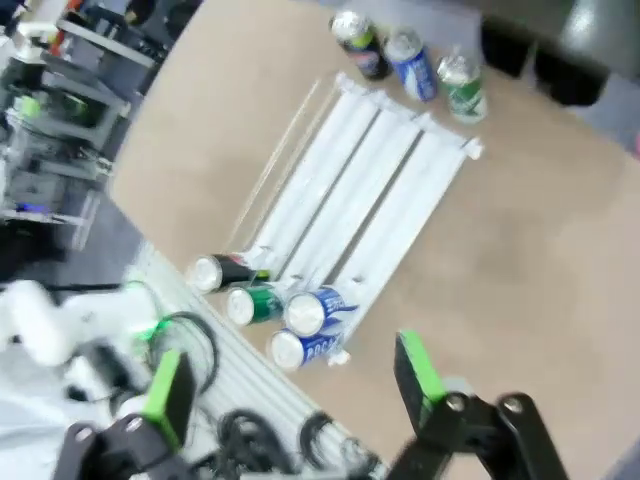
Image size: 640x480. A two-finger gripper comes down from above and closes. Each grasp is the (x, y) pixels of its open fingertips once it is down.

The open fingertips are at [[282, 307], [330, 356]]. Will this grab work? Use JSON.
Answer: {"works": true}

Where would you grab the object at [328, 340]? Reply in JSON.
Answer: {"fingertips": [[279, 321], [323, 362]]}

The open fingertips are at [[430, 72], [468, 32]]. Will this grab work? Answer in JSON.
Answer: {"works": false, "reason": "slips"}

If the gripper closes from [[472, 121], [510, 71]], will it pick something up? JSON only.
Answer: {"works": false, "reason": "misses"}

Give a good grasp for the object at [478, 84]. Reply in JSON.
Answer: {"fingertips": [[434, 83], [489, 77]]}

